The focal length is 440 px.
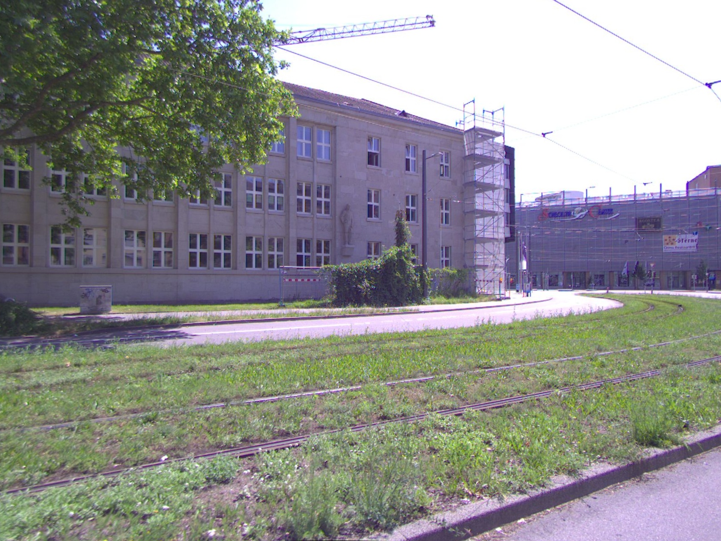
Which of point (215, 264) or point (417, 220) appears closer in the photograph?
point (215, 264)

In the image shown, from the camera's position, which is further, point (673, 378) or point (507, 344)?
point (507, 344)

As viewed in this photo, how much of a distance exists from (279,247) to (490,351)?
21.3 metres

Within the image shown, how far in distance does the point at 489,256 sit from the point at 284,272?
53.7 feet

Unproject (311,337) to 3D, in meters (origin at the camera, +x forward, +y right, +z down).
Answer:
(9.54, -1.06, 1.40)

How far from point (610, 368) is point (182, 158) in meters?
12.3

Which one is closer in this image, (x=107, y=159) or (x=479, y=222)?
(x=107, y=159)

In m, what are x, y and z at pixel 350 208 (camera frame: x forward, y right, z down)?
(29.79, -0.68, -4.00)

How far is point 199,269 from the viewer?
80.2 feet

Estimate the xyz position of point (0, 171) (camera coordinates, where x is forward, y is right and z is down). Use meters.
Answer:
(20.16, -17.04, -4.50)

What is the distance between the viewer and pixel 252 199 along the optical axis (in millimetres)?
26686

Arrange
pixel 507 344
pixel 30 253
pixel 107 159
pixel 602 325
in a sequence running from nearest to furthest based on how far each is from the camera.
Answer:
pixel 507 344 < pixel 602 325 < pixel 107 159 < pixel 30 253

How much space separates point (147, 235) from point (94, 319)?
11355 mm

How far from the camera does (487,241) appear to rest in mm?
34410

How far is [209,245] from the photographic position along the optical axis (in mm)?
25033

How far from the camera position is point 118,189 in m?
22.5

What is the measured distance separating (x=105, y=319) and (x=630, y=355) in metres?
13.3

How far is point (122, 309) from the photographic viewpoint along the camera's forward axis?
1665 cm

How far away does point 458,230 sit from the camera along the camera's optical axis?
3487cm

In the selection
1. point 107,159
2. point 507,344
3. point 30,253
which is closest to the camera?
point 507,344

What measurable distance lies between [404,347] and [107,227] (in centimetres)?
2019

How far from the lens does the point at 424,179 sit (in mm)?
33287

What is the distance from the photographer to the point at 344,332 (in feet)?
33.3
